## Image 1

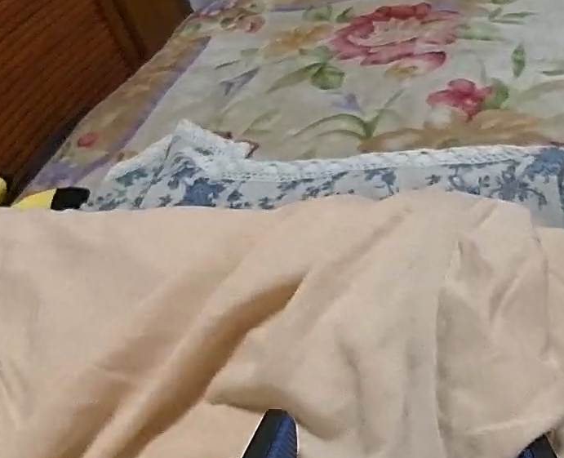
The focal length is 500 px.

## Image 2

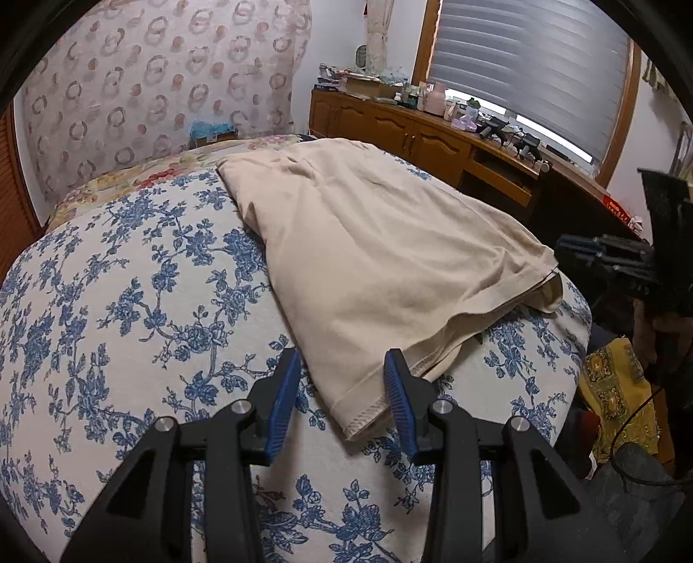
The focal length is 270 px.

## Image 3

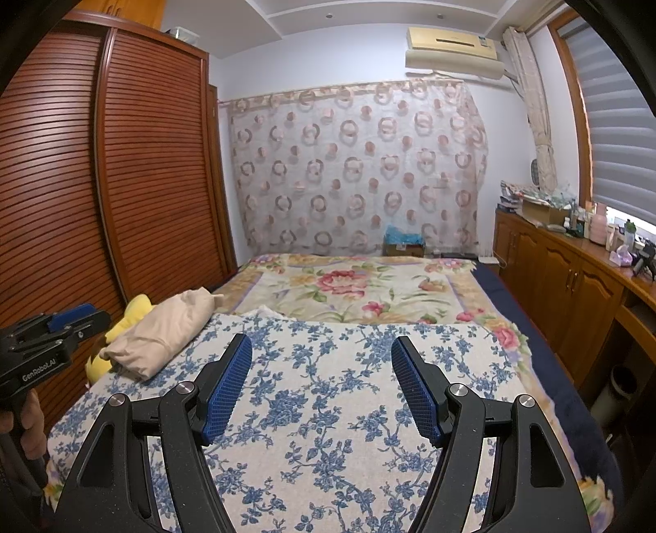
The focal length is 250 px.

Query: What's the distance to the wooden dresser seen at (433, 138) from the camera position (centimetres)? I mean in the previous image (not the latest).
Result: Around 122.0 centimetres
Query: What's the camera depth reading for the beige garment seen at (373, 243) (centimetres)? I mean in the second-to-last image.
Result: Around 19.1 centimetres
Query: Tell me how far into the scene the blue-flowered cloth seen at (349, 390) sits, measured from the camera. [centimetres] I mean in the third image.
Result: Around 30.7 centimetres
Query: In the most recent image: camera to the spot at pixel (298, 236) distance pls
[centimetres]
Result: Around 227.4 centimetres
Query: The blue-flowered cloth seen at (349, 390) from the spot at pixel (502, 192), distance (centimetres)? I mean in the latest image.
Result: Around 225.1 centimetres
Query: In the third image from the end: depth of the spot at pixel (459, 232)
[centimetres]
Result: Around 14.9 centimetres
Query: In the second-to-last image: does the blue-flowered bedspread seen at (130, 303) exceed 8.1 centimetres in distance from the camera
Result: Yes
